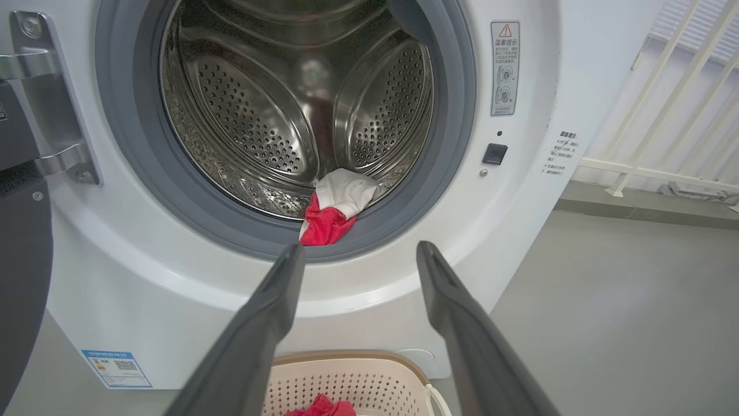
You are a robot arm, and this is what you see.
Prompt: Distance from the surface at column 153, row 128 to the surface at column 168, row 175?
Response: It's about 5 cm.

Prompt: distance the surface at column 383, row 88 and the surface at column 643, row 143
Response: Roughly 147 cm in a straight line.

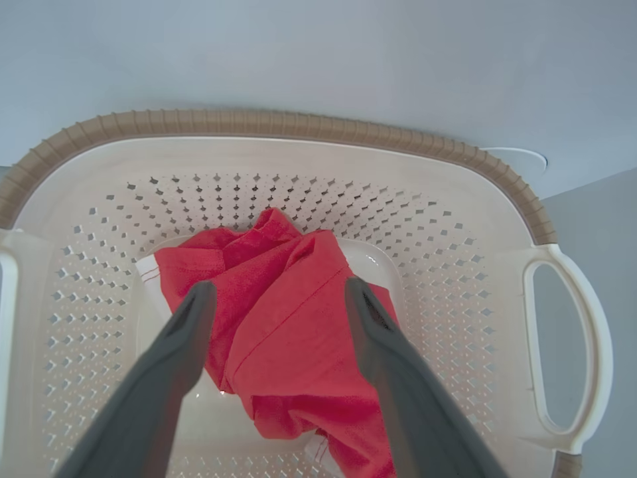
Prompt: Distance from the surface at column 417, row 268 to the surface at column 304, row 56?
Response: It's about 17 cm.

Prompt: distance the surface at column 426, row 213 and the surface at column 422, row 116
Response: Roughly 7 cm in a straight line.

